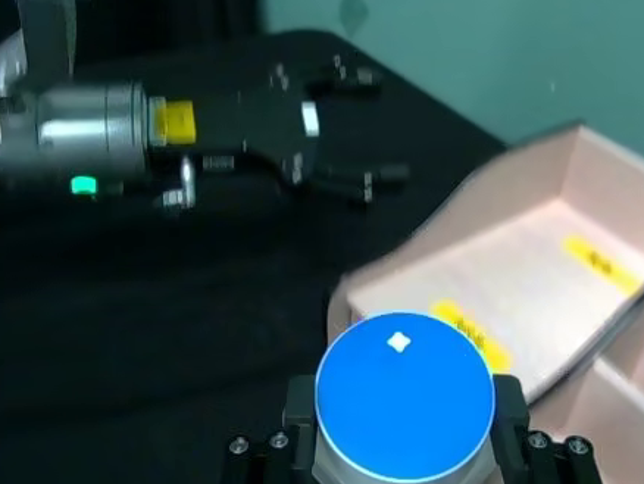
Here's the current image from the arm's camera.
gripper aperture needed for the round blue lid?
4.4 cm
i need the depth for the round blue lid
14.7 cm
